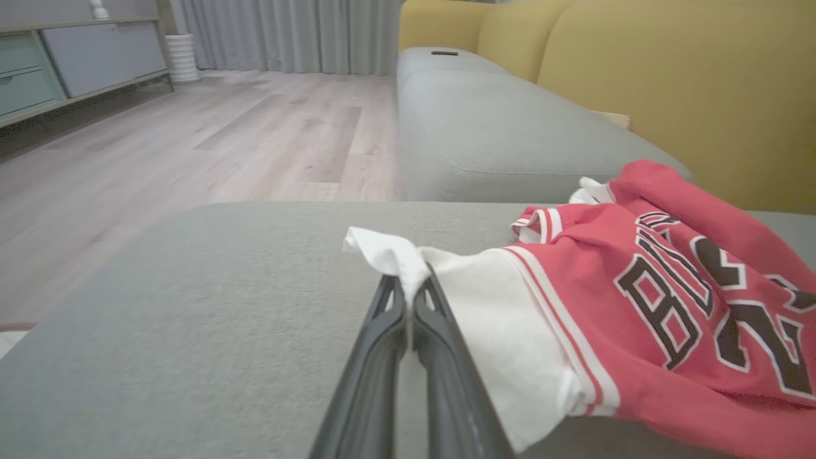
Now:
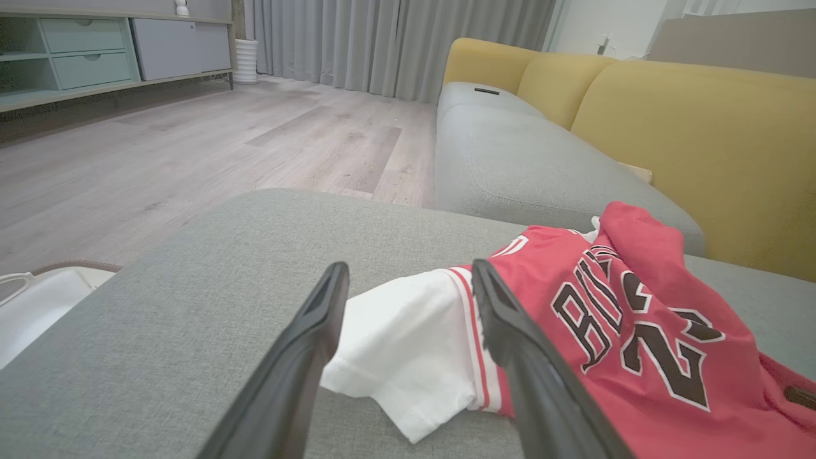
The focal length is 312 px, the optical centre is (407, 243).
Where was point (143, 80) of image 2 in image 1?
[69, 98]
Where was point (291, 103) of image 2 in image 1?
[239, 97]
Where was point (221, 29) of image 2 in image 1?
[147, 27]
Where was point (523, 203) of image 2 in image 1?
[498, 174]
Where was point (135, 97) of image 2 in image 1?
[66, 118]
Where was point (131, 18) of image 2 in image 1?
[40, 29]
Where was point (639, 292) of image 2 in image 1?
moved
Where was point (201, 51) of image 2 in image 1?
[129, 54]
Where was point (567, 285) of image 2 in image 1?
moved
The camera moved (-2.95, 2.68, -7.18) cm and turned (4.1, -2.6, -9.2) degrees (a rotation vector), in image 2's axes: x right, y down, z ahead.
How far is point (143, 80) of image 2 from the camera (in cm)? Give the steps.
In image 1: (69, 98)
Lens distortion: too large to triangulate
Depth ≈ 169.8 cm
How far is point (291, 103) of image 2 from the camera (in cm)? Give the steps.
In image 1: (239, 97)
Lens distortion: small
Corrected for the turn = (239, 97) rotated by (-4.1, 2.6, 9.2) degrees = (284, 104)
Parallax in x = 284 - 291 = -7 px, too small to triangulate
Depth ≈ 247.3 cm
